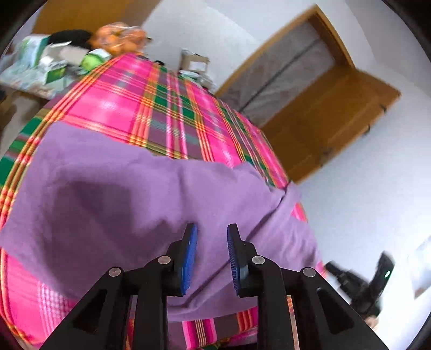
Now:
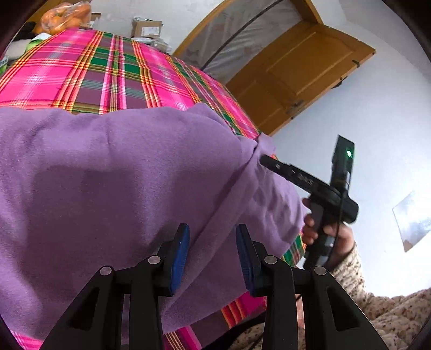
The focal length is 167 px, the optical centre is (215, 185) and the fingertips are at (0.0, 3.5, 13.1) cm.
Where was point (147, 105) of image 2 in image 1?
[202, 152]
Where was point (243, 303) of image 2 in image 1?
[253, 314]
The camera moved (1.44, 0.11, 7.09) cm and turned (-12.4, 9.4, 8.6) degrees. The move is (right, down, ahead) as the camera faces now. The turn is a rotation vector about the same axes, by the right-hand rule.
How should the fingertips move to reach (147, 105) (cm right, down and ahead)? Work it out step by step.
Match in image 1: (202, 152)
Lens distortion: too large to triangulate
Depth: about 21.9 cm
Right of the camera: about -10.3 cm
Down from the camera: about -12.3 cm
From the fingertips = (right, down, depth) - fingertips = (-10.3, -12.3, 21.9) - (0.0, 3.5, 13.1) = (-10.3, -15.8, 8.8) cm
If I closed now, would that point be between the fingertips? no
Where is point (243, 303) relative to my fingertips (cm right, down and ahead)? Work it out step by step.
Match in image 1: (253, 314)
Lens distortion: too large to triangulate
Depth: about 14.6 cm
Right of the camera: about 3.0 cm
Down from the camera: about 12.9 cm
From the fingertips = (right, down, depth) - fingertips = (3.0, 12.9, 14.6) - (0.0, 3.5, 13.1) = (3.0, 9.4, 1.5) cm
If I closed now, would that point be between the fingertips? no
